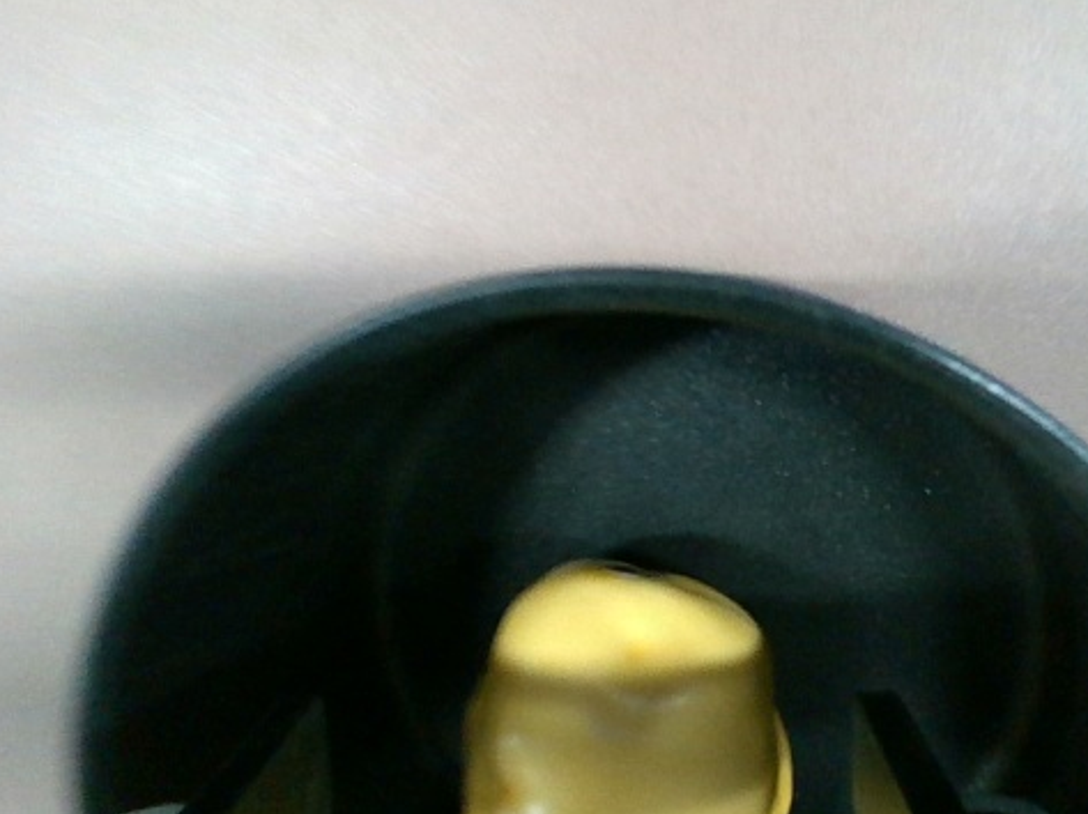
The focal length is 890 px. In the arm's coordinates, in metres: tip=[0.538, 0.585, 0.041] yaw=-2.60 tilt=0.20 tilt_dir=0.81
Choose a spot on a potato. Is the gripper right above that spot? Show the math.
Potato: at (629, 773)
Going straight down, the gripper lands at: (591, 709)
Offset right in the picture ≈ 0.010 m
Offset up in the picture ≈ -0.003 m
Picture right, in the arm's axes = (cos(yaw), sin(yaw)) = (cos(-2.60), sin(-2.60)) = (-0.857, -0.516)
Picture up, in the arm's axes = (-sin(yaw), cos(yaw)) = (0.516, -0.857)
Move = offset right * picture right + offset up * picture up = 0.010 * (-0.857, -0.516) + (-0.003) * (0.516, -0.857) = (-0.010, -0.003) m
Goal = tip + move = (0.538, 0.585) + (-0.010, -0.003) = (0.528, 0.582) m
Length of the move = sqrt((-0.010)^2 + (-0.003)^2) = 0.010 m
Lined up (within 0.02 m)? 0.010 < 0.02, so yes
